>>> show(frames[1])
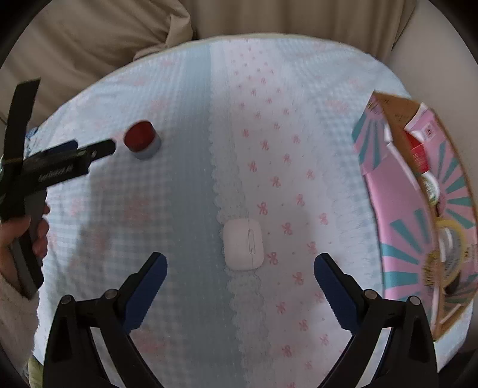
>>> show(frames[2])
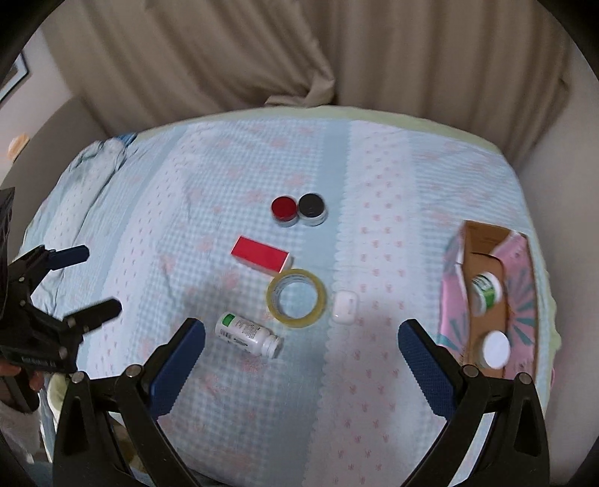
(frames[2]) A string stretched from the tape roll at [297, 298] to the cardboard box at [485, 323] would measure 38 cm.
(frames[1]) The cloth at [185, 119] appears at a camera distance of 29 cm.
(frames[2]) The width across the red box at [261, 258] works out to 4 cm.
